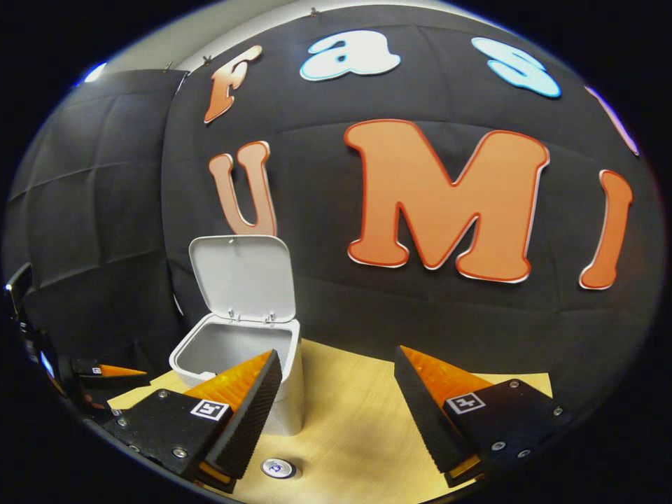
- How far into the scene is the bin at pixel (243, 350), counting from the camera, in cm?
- 45.7 cm
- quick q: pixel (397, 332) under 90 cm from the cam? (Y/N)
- Y
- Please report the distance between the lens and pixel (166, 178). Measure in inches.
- 25.8 in
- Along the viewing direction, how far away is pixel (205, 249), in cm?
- 35.6 cm
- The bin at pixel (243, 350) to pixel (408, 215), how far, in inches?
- 19.4 in
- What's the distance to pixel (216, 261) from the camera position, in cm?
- 36.9 cm
